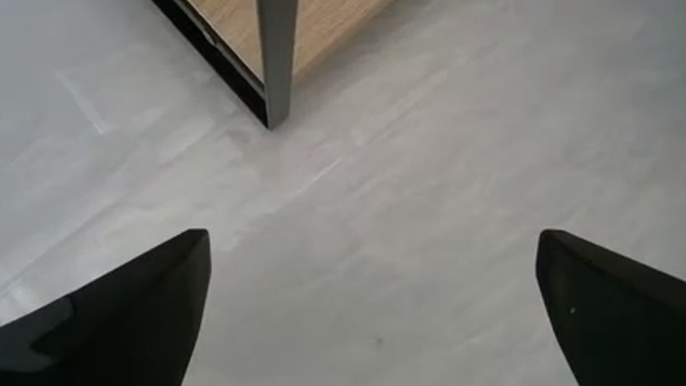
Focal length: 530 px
Question: how far away is point <169, 234> from the camera in this shot
Measure in metres. Format: JSON
Answer: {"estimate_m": 0.224}

Question: Which one is closer to the lens, point <368, 166> or point <71, 378>, in this image? Format: JSON
Answer: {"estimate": "point <71, 378>"}

Question: If you stretched a string from point <58, 237> straight to point <58, 94>, how long would it be? Measure in metres. Format: JSON
Answer: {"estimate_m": 0.061}

Question: Distance of point <58, 237> from camera < 0.09 metres? Format: JSON
Answer: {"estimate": false}

